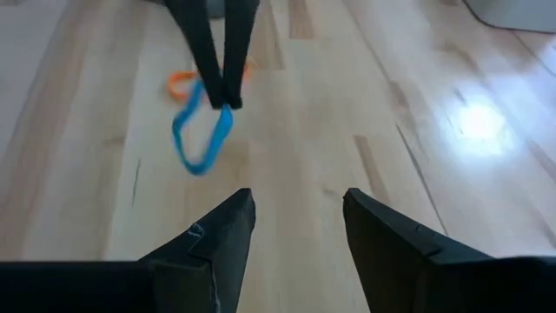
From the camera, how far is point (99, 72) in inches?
9.40

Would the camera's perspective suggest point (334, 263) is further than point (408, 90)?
No

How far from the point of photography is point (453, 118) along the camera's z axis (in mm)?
261

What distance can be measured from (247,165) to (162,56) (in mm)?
140

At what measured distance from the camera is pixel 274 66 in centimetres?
27.0

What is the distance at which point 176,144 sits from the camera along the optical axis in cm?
21.0

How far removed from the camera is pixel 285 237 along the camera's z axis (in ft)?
0.597

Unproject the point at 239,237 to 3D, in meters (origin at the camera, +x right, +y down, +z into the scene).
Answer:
(-0.010, 0.023, 0.080)

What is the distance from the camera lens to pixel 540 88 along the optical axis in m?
0.303

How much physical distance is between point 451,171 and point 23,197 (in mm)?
305

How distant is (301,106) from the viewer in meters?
0.246

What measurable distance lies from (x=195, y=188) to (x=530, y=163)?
28.0 cm

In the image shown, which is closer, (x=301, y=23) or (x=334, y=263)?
(x=334, y=263)

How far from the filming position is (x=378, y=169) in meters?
0.220

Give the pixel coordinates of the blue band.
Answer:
(201, 138)

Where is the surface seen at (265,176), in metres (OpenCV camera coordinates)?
(-0.008, 0.016, 0.205)

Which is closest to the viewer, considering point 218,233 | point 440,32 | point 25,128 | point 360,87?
point 218,233

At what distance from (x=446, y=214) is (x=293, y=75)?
0.563 feet
